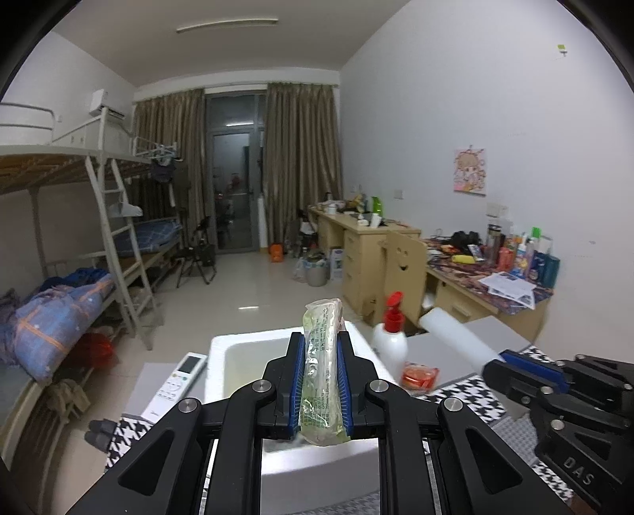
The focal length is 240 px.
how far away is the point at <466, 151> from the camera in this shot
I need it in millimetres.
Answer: Roughly 1238 mm
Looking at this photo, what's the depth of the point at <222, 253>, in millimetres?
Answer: Roughly 3758 mm
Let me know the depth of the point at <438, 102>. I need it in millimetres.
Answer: Roughly 1347 mm
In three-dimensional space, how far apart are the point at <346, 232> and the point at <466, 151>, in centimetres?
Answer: Roughly 121.7 cm
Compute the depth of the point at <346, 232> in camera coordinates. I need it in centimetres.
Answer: Roughly 210.0 cm
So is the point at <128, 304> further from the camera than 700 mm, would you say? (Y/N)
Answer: Y
